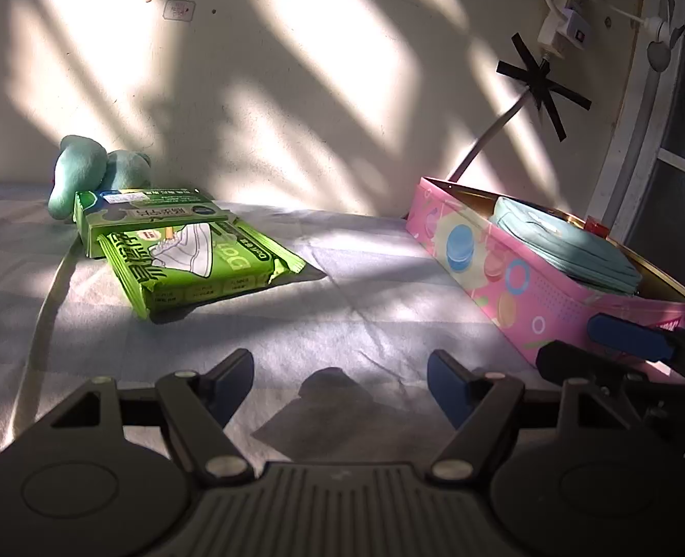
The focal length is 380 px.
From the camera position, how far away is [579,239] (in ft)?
1.21

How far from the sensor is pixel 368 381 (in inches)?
8.36

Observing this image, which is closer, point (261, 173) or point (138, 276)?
point (138, 276)

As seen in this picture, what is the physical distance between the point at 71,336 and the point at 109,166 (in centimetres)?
19.8

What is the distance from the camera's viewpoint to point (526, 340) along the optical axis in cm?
26.8

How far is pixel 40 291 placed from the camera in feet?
0.64

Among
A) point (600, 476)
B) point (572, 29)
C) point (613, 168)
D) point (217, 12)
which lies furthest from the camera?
point (613, 168)

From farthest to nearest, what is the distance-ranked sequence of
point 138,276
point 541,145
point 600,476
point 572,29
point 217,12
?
point 541,145, point 572,29, point 217,12, point 138,276, point 600,476

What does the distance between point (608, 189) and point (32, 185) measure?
3.069 ft

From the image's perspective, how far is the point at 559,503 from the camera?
4.7 cm

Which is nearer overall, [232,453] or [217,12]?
[232,453]

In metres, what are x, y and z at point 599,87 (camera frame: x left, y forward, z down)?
(-0.467, 0.513, -0.340)

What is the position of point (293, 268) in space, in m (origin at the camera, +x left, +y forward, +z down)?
(0.037, 0.286, -0.007)

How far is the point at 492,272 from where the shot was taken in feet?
1.04

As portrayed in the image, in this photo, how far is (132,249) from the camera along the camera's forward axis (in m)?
0.23

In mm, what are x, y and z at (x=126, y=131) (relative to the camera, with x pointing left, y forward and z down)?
(246, 363, -165)

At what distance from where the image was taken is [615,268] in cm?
34.4

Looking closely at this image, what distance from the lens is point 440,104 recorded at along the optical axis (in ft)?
1.50

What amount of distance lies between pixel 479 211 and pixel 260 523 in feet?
1.78

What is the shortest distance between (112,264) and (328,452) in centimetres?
17.5

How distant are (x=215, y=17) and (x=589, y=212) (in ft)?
2.39

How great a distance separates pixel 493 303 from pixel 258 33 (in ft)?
1.21

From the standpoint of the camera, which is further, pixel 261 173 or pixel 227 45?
pixel 261 173
